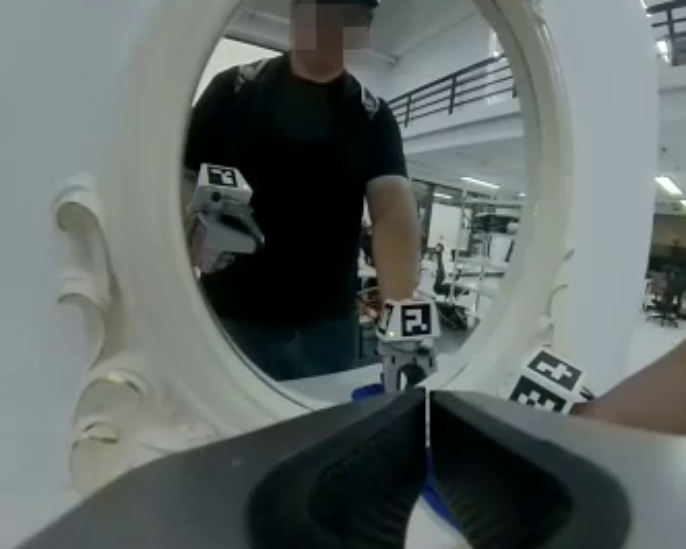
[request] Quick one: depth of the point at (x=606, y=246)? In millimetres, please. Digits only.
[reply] 525
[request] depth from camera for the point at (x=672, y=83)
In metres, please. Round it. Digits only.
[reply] 1.37
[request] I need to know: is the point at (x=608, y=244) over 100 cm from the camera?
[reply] no
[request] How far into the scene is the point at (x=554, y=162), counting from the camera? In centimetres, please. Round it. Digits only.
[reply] 38
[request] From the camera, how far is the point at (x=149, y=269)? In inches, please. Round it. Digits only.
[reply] 9
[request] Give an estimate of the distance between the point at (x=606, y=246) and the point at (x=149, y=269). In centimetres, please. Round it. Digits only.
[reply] 77
